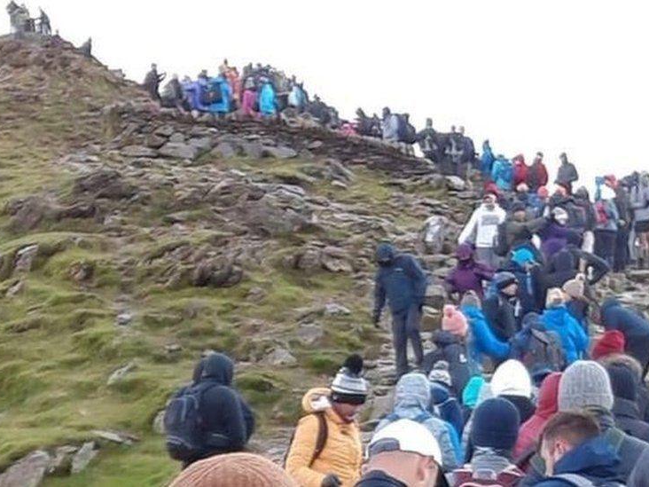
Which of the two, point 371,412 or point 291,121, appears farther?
point 291,121

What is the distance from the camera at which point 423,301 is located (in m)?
21.4

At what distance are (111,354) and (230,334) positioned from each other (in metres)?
2.46

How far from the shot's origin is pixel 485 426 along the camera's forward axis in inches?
377

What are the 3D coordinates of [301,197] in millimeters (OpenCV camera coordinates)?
(-690, -1355, 39853)

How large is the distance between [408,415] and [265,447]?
996 centimetres

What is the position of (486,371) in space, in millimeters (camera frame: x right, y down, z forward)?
(2454, 1937, 20481)

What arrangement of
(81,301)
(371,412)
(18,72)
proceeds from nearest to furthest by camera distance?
1. (371,412)
2. (81,301)
3. (18,72)

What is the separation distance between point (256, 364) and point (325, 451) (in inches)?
616

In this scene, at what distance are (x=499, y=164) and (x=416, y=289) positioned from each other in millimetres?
22782

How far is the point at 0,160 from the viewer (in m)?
50.0

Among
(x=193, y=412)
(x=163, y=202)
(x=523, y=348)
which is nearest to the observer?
(x=193, y=412)

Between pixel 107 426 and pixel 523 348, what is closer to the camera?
pixel 523 348

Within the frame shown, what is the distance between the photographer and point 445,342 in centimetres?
1702

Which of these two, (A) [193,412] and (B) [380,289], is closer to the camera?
(A) [193,412]

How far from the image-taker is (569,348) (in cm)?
1749

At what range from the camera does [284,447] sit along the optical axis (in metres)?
21.0

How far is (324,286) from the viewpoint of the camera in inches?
1259

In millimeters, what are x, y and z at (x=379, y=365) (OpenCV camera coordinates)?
(1037, 2274, 25339)

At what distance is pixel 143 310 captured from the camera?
30.4 metres

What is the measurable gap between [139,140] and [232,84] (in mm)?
4523

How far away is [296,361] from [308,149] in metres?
22.8

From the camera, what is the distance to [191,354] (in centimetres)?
2752
